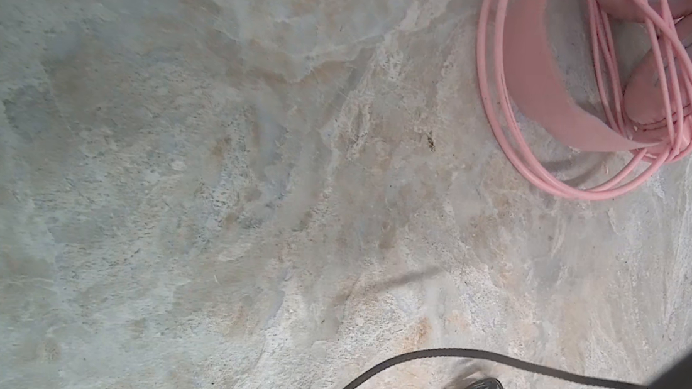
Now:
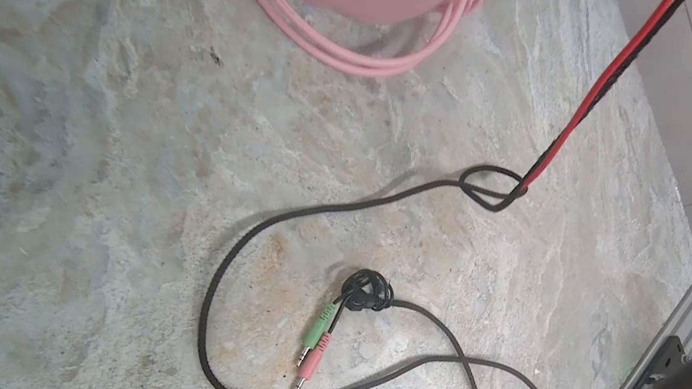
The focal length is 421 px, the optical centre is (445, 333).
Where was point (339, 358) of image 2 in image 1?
out of view
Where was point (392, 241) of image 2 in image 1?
[518, 351]
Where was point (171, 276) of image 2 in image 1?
[325, 335]
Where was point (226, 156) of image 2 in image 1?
[408, 235]
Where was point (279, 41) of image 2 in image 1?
[486, 140]
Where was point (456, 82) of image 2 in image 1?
[618, 213]
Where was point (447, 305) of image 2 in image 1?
out of view
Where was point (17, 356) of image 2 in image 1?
[175, 376]
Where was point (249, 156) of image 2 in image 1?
[427, 239]
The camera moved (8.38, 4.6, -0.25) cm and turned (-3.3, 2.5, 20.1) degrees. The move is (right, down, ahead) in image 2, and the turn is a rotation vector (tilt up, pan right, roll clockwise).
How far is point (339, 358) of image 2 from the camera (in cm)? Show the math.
In image 1: out of view, so can't triangulate
Depth by eye ≈ 31.3 cm
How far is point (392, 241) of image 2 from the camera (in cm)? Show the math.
In image 1: (518, 351)
Lens distortion: small
With the camera's turn undone = (518, 351) rotated by (3.3, -2.5, -20.1) degrees = (497, 304)
Shift in x = 497 − 392 = 105 px
Pixels from centre = 497 − 445 = 52 px
Depth = (focal length × move right − pixels from centre × move ahead) / shift = (421 × 8.38 − 52 × (-0.25)) / 105 = (3527.98 − (-13)) / 105 = 3540.98 / 105 = 33.7 cm
